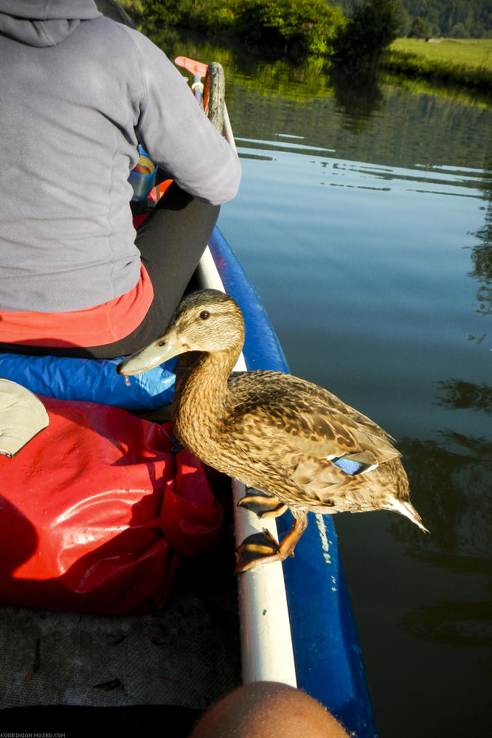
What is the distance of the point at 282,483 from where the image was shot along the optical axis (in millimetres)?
1852

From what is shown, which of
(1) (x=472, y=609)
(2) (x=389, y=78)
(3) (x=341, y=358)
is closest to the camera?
(1) (x=472, y=609)

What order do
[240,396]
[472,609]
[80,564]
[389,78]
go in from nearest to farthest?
[80,564] → [240,396] → [472,609] → [389,78]

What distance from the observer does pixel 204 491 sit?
5.87 feet

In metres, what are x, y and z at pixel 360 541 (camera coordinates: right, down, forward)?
(0.63, 0.94, 2.83)

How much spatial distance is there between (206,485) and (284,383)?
516mm

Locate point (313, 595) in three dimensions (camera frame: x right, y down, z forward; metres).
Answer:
(0.22, 0.72, 1.64)

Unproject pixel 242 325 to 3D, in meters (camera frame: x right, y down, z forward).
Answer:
(-0.01, -0.16, 1.97)

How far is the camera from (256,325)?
10.1ft

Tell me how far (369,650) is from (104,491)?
1.56 meters

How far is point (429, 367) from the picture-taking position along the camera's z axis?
425 centimetres

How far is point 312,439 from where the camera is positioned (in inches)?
72.0

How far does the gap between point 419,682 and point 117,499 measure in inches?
63.5

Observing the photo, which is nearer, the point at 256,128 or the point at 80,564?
the point at 80,564

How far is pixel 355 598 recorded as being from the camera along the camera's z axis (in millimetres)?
2564

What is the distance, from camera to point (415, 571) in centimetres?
269

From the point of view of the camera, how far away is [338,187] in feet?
26.8

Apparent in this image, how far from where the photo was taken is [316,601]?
162 centimetres

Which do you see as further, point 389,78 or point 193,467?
point 389,78

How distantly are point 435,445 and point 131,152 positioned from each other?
2642mm

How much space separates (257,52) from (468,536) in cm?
4385

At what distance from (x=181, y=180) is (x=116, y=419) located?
106cm

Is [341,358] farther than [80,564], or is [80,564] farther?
[341,358]
